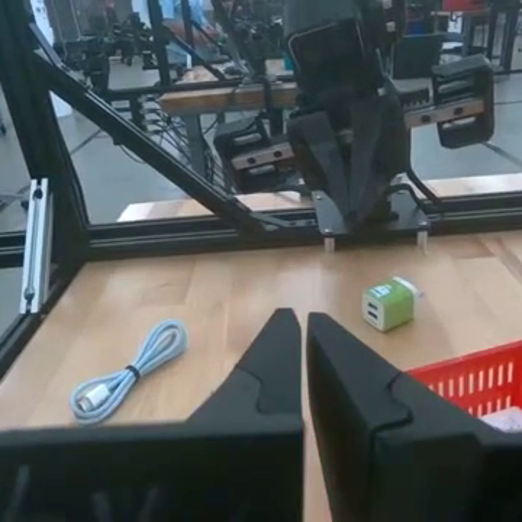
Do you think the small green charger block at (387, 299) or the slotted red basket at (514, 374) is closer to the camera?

The slotted red basket

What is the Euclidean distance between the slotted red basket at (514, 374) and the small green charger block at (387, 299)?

12.0 cm

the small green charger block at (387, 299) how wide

5.1 cm

